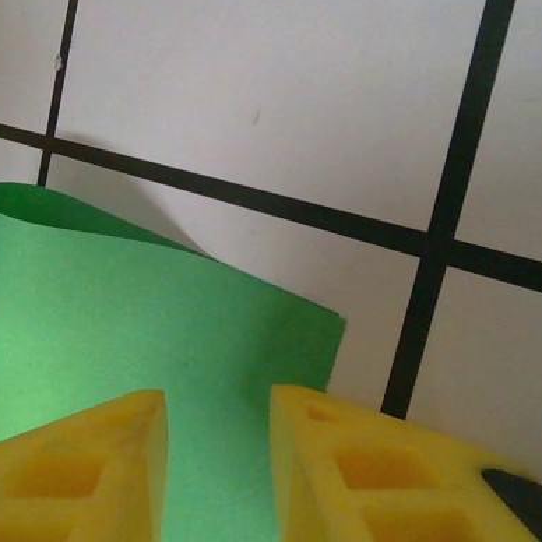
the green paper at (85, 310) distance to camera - 11.3 centimeters
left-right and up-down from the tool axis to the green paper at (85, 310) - Left: 2.6 centimeters / up: 0.4 centimeters
